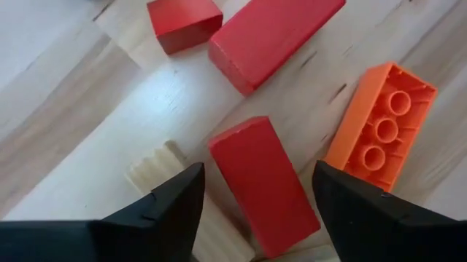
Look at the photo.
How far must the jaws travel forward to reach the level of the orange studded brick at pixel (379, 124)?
Looks like 22 mm.
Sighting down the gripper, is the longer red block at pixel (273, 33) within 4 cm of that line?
nope
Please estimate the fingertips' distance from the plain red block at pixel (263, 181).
I estimate 6 mm.
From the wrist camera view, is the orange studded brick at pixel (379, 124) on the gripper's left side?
nope
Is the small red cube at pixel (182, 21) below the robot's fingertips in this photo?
Nope.
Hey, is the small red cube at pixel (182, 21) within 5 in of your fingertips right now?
yep
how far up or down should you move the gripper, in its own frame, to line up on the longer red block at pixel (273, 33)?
It's 61 mm up in the gripper's frame.
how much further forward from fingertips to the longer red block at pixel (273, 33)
The longer red block at pixel (273, 33): 15 mm.
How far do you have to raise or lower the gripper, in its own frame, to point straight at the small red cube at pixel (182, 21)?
The gripper should go 67 mm up.
